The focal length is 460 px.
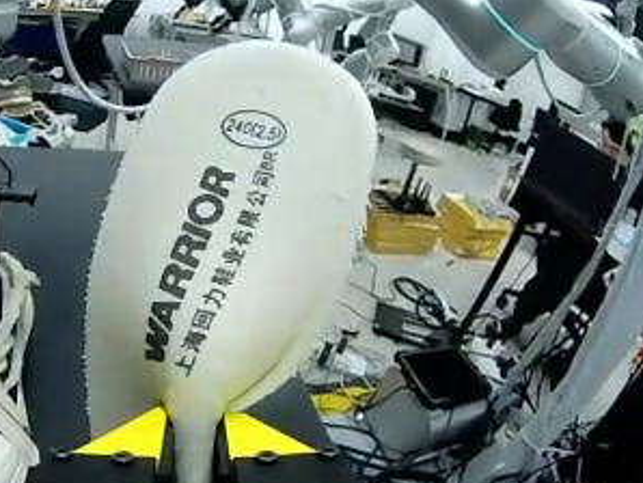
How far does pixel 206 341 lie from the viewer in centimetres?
10.3

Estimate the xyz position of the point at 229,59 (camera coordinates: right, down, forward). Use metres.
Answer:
(-0.023, -0.050, 0.117)

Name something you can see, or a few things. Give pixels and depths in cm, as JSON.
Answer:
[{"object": "insole", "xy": [234, 216], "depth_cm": 11.0}]

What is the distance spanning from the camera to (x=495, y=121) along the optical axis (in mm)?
6120

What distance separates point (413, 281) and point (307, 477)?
90.04 inches

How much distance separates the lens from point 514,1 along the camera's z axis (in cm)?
49.6

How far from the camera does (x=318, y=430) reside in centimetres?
37.9

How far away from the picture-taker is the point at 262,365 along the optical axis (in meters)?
0.11

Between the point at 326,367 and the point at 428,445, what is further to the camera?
the point at 326,367

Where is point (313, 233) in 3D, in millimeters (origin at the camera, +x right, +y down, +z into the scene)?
(-2, -2, 111)

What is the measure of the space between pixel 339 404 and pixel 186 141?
1376 mm

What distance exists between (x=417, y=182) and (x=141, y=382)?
2.62m

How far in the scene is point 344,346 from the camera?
1665 mm

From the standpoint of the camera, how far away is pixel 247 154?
114mm

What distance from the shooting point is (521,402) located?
1.21 meters

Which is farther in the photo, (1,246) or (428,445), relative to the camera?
(428,445)

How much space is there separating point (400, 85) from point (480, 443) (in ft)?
6.91

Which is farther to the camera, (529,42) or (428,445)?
(428,445)
